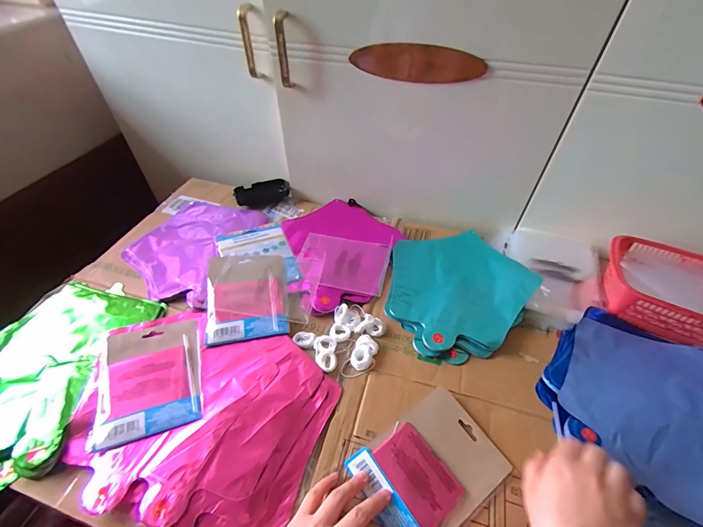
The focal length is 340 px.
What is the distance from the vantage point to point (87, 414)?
0.407 metres

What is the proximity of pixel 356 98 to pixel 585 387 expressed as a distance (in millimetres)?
553

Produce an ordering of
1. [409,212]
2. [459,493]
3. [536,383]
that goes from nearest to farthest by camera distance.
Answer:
1. [459,493]
2. [536,383]
3. [409,212]

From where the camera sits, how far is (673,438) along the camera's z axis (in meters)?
0.391

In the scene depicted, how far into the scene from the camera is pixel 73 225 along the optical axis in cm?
77.9

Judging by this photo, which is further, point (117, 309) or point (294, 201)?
point (294, 201)

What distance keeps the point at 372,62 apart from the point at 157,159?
101.2cm

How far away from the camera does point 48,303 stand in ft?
1.746

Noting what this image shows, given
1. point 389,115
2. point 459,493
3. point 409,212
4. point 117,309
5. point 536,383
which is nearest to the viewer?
point 459,493

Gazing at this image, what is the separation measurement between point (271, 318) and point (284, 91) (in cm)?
38.7

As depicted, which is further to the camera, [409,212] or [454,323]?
[409,212]

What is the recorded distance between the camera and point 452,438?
40.1 cm

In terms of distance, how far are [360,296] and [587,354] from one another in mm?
331

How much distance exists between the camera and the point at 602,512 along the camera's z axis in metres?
0.283

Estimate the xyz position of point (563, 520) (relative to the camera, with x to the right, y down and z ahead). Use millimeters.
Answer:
(180, 218, 286)

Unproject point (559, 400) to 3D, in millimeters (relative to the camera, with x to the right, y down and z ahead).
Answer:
(258, 171, 419)

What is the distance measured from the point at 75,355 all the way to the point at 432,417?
0.489 meters

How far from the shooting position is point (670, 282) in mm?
530

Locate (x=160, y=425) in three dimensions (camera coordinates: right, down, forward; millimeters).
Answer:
(-223, 189, 394)

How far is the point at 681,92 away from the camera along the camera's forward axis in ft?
1.848

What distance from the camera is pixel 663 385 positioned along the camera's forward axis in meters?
0.441

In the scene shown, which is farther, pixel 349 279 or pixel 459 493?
pixel 349 279

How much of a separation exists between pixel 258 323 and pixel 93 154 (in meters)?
0.804
